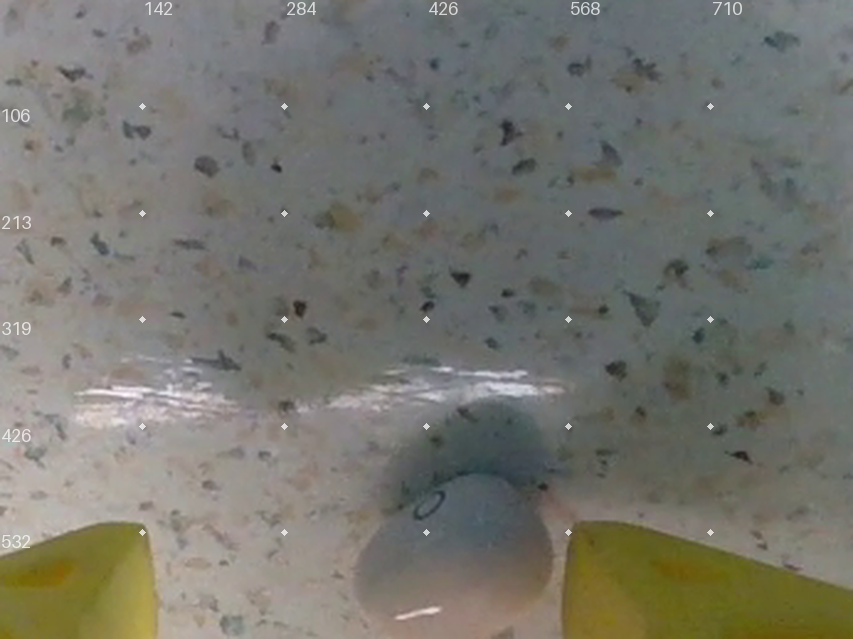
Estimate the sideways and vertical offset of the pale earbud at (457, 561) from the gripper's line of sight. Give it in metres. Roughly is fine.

0.01 m to the right / 0.00 m up

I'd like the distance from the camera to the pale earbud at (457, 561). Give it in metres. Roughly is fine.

0.09 m

